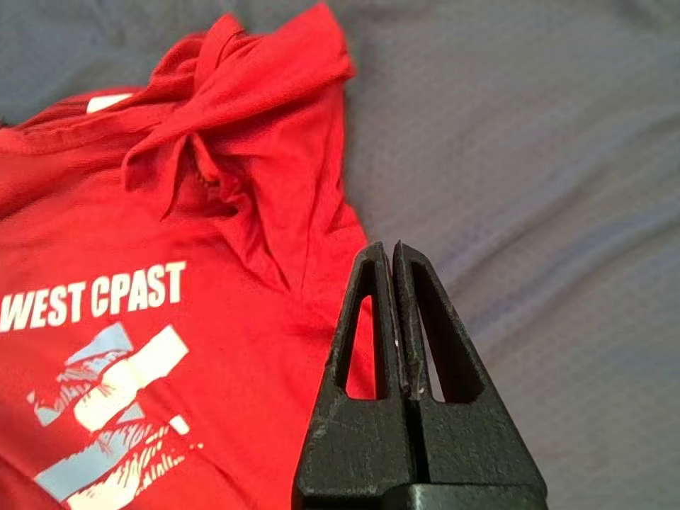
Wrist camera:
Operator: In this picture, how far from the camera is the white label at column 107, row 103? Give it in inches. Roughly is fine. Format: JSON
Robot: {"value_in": 12}
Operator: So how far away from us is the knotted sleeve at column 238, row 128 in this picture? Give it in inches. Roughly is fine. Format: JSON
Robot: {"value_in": 10}
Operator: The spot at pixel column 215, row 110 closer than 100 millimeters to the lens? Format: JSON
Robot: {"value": false}
